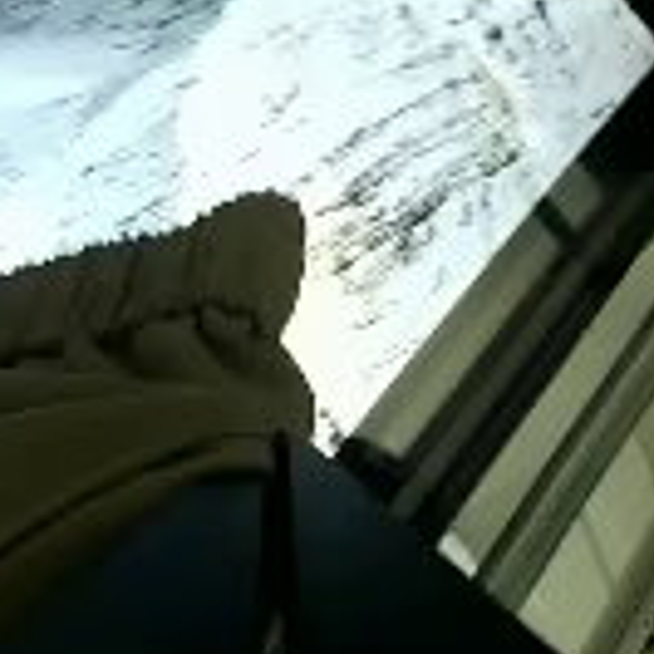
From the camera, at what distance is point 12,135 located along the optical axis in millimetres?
486

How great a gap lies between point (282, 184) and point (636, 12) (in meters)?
0.273

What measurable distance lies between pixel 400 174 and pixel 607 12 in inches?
7.30

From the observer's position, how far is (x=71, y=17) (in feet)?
1.656

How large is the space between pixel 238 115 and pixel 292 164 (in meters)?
0.036

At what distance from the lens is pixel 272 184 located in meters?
0.550

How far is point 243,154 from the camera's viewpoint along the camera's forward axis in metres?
0.544

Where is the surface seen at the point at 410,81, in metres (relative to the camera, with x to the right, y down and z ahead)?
(0.043, -0.126, 0.601)

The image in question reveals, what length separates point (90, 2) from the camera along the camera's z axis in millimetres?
511

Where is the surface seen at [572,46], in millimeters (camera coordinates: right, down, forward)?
(139, -158, 668)

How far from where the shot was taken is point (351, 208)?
0.577 m

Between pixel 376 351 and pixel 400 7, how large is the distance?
0.580ft

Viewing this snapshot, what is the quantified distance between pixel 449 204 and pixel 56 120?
0.214m

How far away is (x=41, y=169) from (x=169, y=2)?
4.05 inches

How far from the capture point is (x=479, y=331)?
628mm

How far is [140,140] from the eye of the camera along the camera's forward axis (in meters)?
0.516

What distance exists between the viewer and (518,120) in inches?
25.30

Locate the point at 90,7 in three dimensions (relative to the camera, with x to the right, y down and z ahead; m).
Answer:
(-0.104, -0.141, 0.510)
